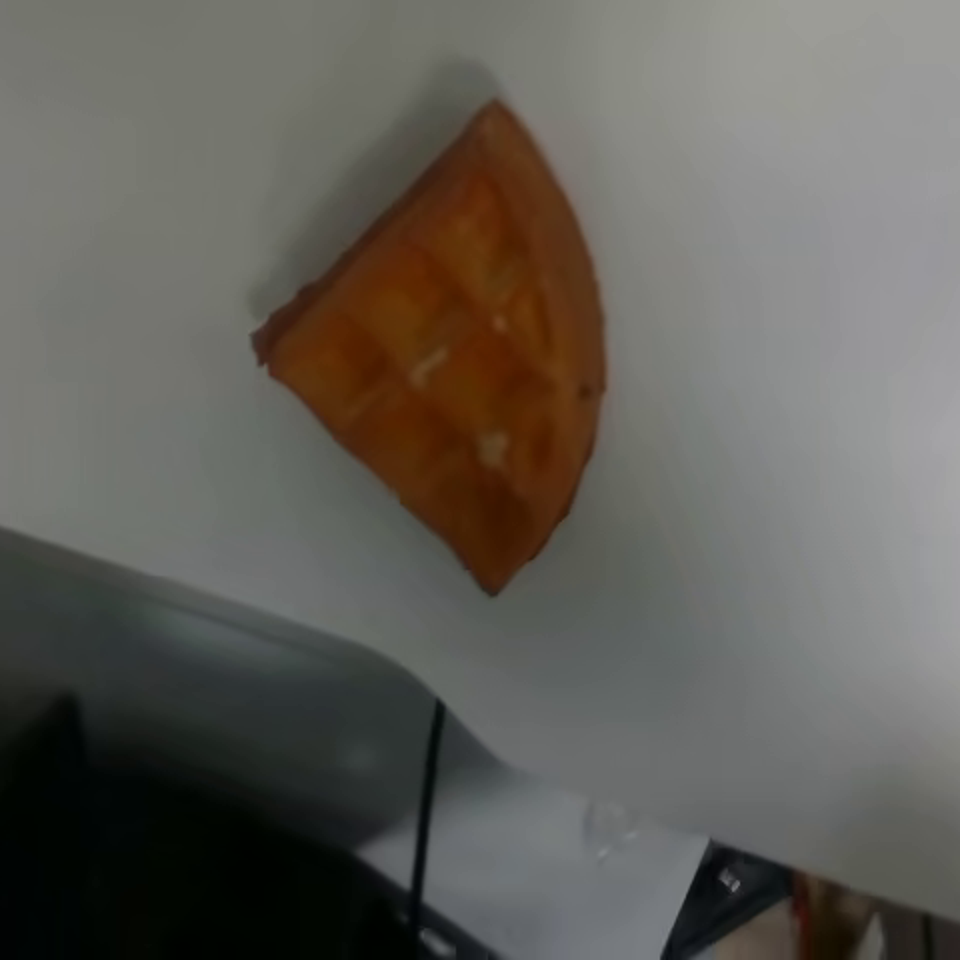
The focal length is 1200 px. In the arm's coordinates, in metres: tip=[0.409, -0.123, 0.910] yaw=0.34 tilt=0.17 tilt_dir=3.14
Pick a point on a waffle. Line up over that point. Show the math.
Waffle: pixel (447, 349)
Going straight down, the gripper lands at: (655, 367)
Offset right in the image ≈ -0.042 m
Offset up in the image ≈ 0.012 m
Image right, in the arm's axes = (cos(yaw), sin(yaw)) = (cos(0.34), sin(0.34)) = (0.943, 0.333)
Image up, in the arm's axes = (-sin(yaw), cos(yaw)) = (-0.333, 0.943)
Move = offset right × image right + offset up × image up = -0.042 × (0.943, 0.333) + 0.012 × (-0.333, 0.943) = (-0.044, -0.003) m
Target = tip + move = (0.409, -0.123) + (-0.044, -0.003) = (0.365, -0.126) m
Length of the move = √((-0.044)² + (-0.003)²) = 0.044 m
Lined up before moving (within 0.02 m)? 0.044 ≥ 0.02, so no
